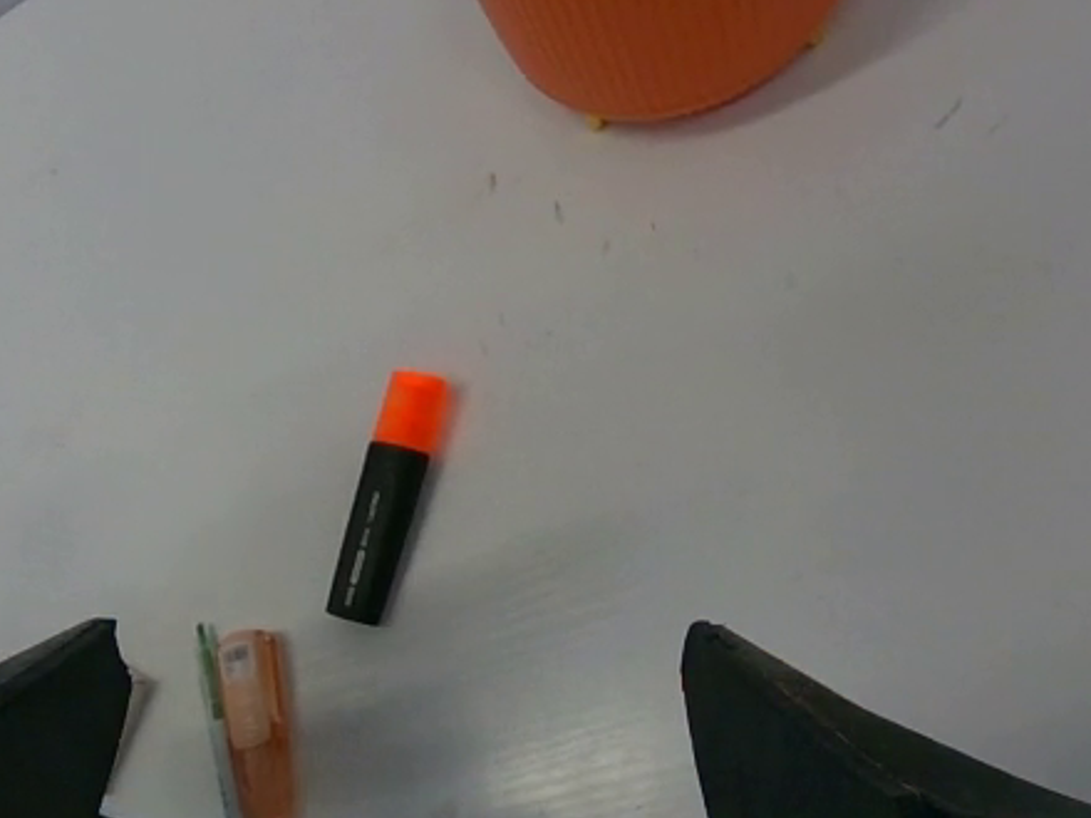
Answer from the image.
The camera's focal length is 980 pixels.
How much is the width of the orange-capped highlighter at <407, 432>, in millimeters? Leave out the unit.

25

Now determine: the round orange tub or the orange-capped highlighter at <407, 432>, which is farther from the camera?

orange-capped highlighter

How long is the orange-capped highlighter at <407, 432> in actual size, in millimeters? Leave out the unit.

103

